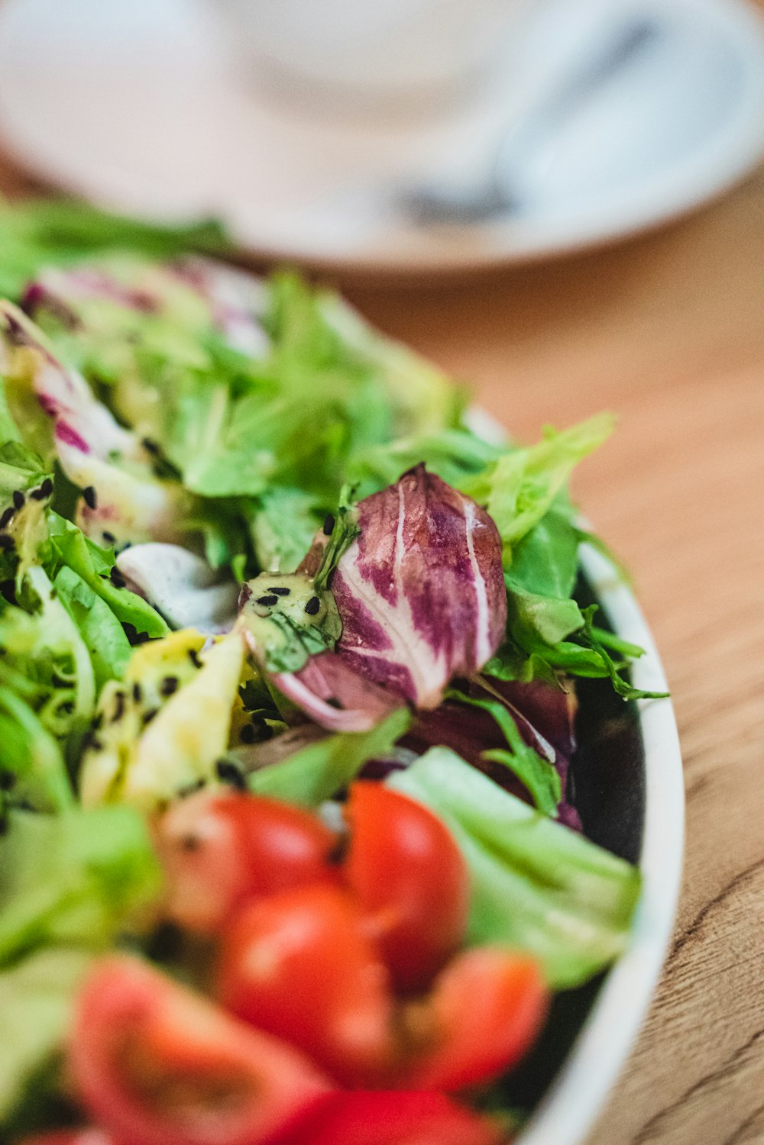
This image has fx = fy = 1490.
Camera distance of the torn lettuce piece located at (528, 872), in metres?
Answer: 0.205 m
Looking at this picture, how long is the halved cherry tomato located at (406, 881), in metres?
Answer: 0.027 m
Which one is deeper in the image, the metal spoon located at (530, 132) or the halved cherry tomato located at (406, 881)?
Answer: the metal spoon
